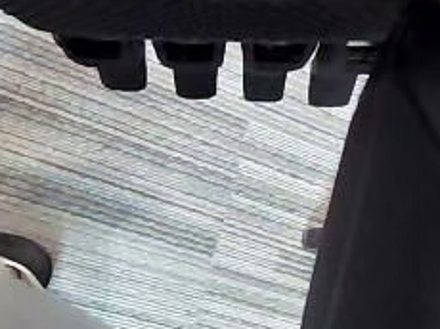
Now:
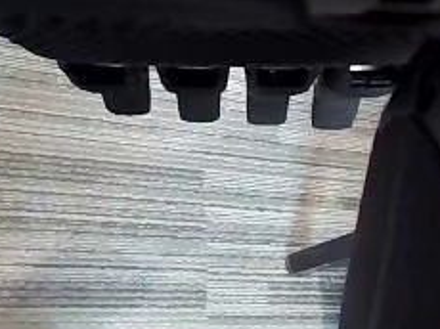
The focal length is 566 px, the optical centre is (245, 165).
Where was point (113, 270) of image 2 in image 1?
[133, 194]
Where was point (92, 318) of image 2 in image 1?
[100, 234]
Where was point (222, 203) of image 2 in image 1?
[257, 159]
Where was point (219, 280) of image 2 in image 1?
[232, 233]
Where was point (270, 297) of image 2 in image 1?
[277, 264]
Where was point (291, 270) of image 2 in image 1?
[306, 244]
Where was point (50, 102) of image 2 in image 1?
hidden
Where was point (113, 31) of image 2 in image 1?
on the gripper
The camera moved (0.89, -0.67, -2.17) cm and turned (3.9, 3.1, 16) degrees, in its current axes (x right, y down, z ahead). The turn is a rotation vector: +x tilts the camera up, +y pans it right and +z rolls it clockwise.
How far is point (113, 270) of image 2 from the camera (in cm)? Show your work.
Same point in image 1: (133, 194)
Lens distortion: small
Corrected for the turn = (133, 194) rotated by (-3.9, -3.1, -16) degrees = (118, 268)
Disparity in x = 118 − 113 = 5 px, too small to triangulate
Estimated depth ≈ 55.9 cm
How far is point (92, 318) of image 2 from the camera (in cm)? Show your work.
Same point in image 1: (100, 234)
Lens distortion: small
Corrected for the turn = (100, 234) rotated by (-3.9, -3.1, -16) degrees = (96, 317)
Disparity in x = 96 − 92 = 4 px, too small to triangulate
Estimated depth ≈ 54.3 cm
